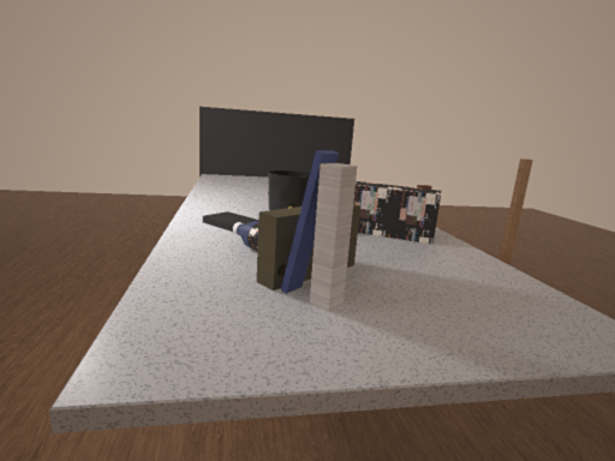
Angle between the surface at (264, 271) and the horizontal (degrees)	90°
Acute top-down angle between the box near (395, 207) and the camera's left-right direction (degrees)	19°
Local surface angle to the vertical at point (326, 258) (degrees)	0°
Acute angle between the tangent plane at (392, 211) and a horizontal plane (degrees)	90°
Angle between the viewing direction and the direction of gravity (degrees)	75°
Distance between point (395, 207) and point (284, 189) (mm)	365 mm
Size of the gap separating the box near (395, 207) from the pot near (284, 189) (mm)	166 mm
